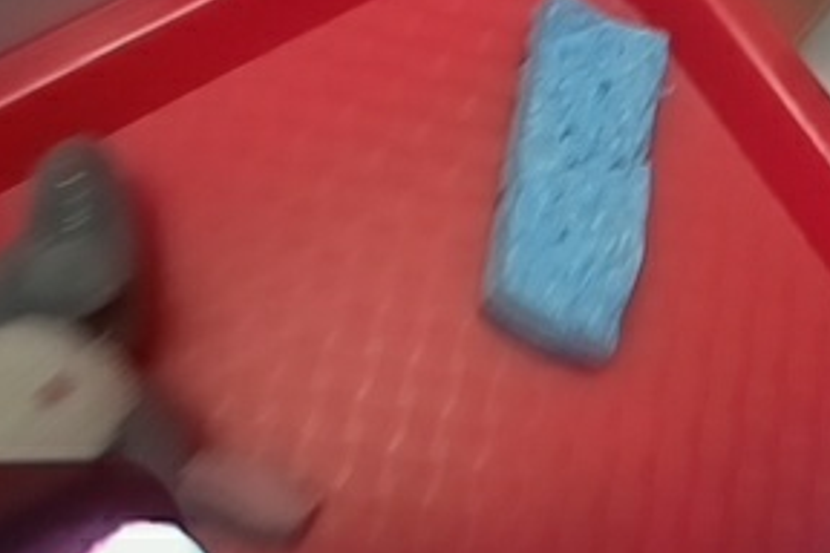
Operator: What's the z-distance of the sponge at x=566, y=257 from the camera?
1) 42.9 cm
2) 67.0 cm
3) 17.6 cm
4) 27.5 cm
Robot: 3) 17.6 cm
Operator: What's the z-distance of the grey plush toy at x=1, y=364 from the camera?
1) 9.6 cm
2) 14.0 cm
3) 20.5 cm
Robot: 2) 14.0 cm
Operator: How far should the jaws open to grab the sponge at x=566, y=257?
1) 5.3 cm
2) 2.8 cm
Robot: 2) 2.8 cm
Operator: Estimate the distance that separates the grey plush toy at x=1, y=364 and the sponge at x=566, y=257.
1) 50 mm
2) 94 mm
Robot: 2) 94 mm
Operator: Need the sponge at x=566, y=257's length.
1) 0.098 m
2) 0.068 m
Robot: 2) 0.068 m
